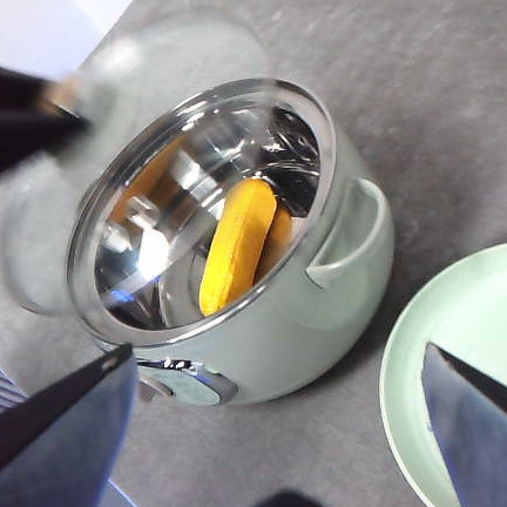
is the robot hand on the right or left of the steamer in this shot?
Answer:
left
Going sideways, which direction moves the gripper toward the yellow-orange corn: right or left?
Answer:
left
